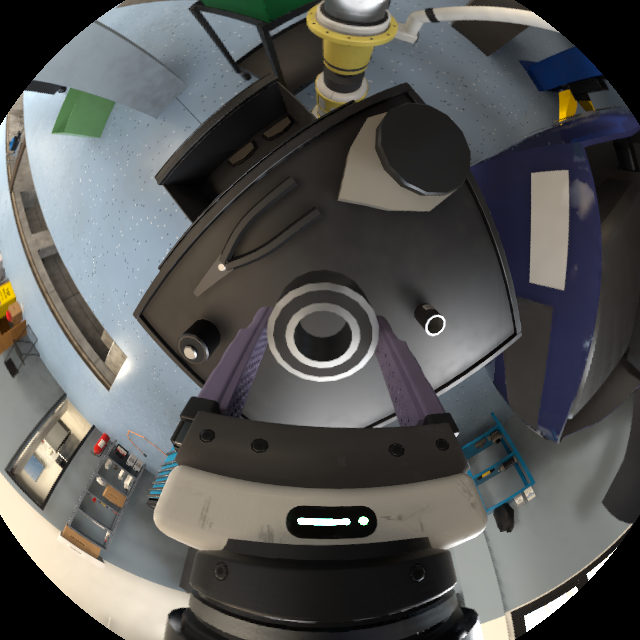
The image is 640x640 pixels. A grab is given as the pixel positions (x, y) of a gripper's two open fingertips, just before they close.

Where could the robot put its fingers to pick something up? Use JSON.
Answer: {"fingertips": [[412, 328], [438, 301]]}

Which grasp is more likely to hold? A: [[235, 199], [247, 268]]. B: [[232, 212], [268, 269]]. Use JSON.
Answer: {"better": "B", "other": "blocked"}

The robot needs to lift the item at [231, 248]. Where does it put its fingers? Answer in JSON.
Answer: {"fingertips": [[227, 224], [264, 270]]}

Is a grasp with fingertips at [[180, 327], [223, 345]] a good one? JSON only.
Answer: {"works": true}

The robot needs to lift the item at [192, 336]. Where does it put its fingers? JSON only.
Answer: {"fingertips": [[182, 322], [219, 357]]}

